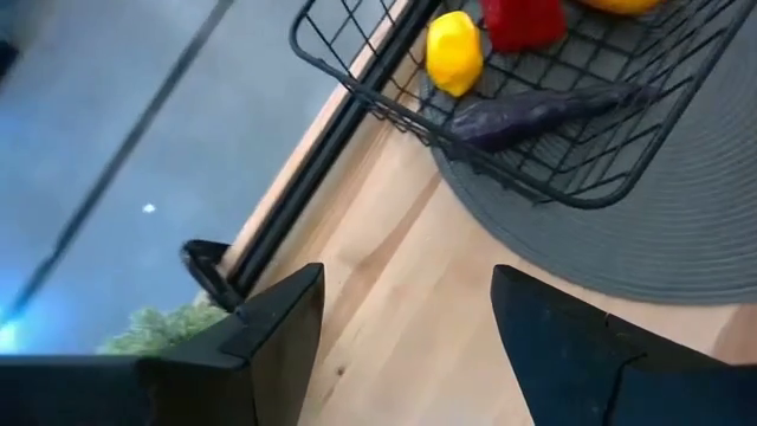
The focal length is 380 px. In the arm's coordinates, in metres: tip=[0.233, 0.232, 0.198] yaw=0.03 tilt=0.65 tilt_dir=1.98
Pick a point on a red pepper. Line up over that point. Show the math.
Red pepper: at (524, 23)
Spot straight below the gripper: (466, 301)
Offset right in the picture: about 0.060 m
Offset up in the picture: about 0.215 m
Picture right, in the arm's axes = (cos(yaw), sin(yaw)) = (cos(0.03), sin(0.03)) = (1.000, 0.030)
Picture up, in the arm's axes = (-sin(yaw), cos(yaw)) = (-0.030, 1.000)
Move = offset right * picture right + offset up * picture up = 0.060 * (1.000, 0.030) + 0.215 * (-0.030, 1.000) = (0.054, 0.217) m
Target = tip + move = (0.233, 0.232) + (0.054, 0.217) = (0.287, 0.449) m
Length of the move = sqrt(0.054^2 + 0.217^2) = 0.224 m
Already lined up (within 0.02 m)? 0.224 >= 0.02, so no
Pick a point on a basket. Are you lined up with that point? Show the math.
Basket: at (576, 167)
Spot straight below the gripper: (466, 301)
Offset right in the picture: about 0.091 m
Offset up in the picture: about 0.101 m
Picture right, in the arm's axes = (cos(yaw), sin(yaw)) = (cos(0.03), sin(0.03)) = (1.000, 0.030)
Picture up, in the arm's axes = (-sin(yaw), cos(yaw)) = (-0.030, 1.000)
Move = offset right * picture right + offset up * picture up = 0.091 * (1.000, 0.030) + 0.101 * (-0.030, 1.000) = (0.088, 0.104) m
Target = tip + move = (0.233, 0.232) + (0.088, 0.104) = (0.321, 0.336) m
Length of the move = sqrt(0.088^2 + 0.104^2) = 0.136 m
Lined up (within 0.02 m)? 0.136 >= 0.02, so no
